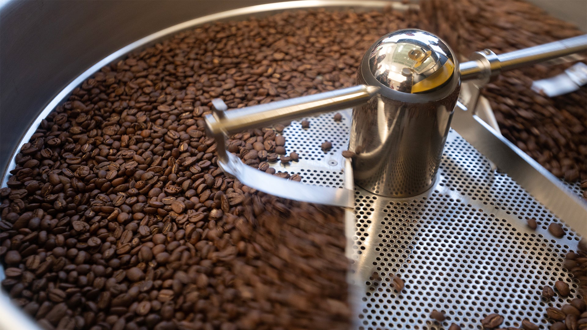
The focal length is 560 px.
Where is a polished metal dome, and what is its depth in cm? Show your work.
Position in the image: (412, 61)
Edges: (369, 58), (455, 64)
Size in pixels = sqrt((455 - 369)^2 + (64 - 58)^2) = 86 px
True size: about 7.7 cm
Distance from the camera = focal length * true size / size in pixels = 560 * 7.7 / 86 = 50.1 cm
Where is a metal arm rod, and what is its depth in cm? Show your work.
Position in the image: (287, 109)
Edges: (206, 124), (378, 89)
Size in pixels = sqrt((378 - 206)^2 + (124 - 89)^2) = 176 px
True size: about 14.3 cm
Distance from the camera = focal length * true size / size in pixels = 560 * 14.3 / 176 = 45.5 cm
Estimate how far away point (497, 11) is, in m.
0.71
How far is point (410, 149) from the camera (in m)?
0.54
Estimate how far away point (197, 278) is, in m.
0.48
